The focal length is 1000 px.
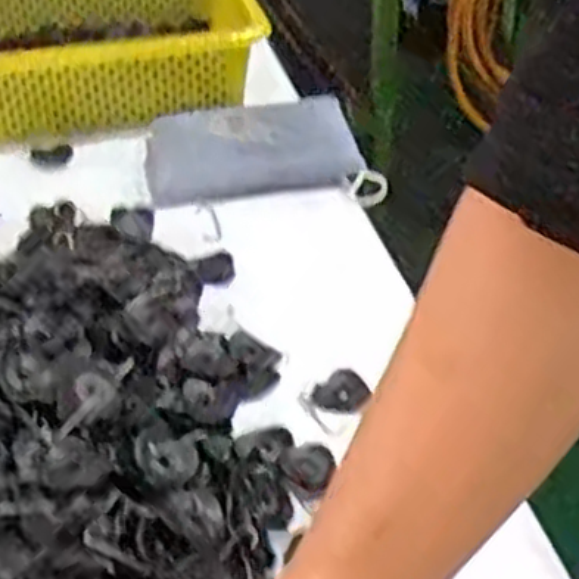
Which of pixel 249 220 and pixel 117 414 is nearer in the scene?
pixel 117 414

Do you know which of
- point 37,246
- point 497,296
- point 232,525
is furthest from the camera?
point 37,246

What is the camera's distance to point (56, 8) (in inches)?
40.99

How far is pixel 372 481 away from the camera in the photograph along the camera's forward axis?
35.3 centimetres

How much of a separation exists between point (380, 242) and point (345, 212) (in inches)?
1.46

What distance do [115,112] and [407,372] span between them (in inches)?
23.49

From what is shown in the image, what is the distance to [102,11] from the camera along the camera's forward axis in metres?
1.046

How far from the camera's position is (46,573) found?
19.37 inches

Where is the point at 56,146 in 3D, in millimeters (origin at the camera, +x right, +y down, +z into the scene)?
(-206, -126, 875)

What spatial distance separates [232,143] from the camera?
33.41 inches

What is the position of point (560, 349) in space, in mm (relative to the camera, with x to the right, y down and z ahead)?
(92, 20, 347)

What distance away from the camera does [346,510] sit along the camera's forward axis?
1.153 ft

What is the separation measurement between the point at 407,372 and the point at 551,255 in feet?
0.209

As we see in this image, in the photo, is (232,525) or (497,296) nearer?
(497,296)

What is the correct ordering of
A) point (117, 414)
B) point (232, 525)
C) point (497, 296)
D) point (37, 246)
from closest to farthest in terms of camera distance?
point (497, 296), point (232, 525), point (117, 414), point (37, 246)

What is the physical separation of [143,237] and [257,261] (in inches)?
3.62

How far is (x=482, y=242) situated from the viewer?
13.98 inches

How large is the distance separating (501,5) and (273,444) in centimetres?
115.9

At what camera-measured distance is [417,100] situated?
160.2 cm

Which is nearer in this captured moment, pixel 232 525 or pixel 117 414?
pixel 232 525

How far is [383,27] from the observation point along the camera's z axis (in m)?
1.607

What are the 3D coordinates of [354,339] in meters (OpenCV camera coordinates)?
(0.050, 0.039, 0.790)

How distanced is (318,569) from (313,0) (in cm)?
185.4
